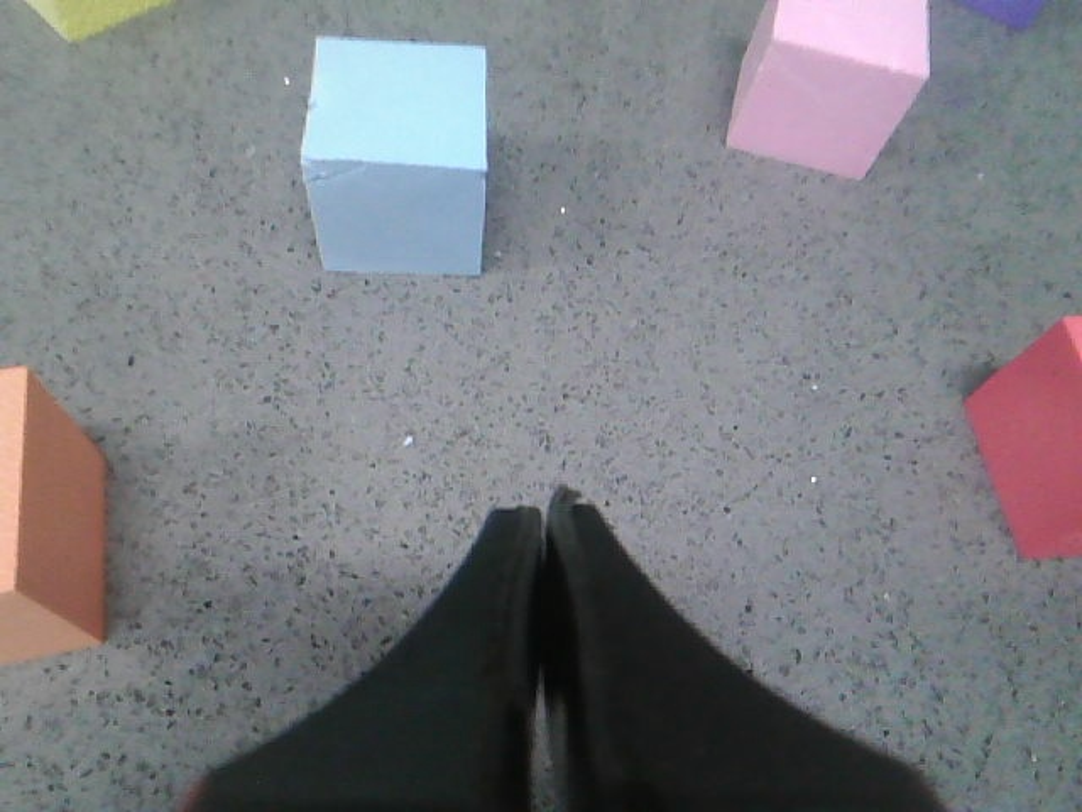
The real width of the blue block at (396, 144) is roughly 5.8 cm.
The Euclidean distance from the pale pink cube at (836, 68) to the blue block at (396, 144) measures 17.6 cm.
The distance between the lens and the pale pink cube is 32.5 cm.
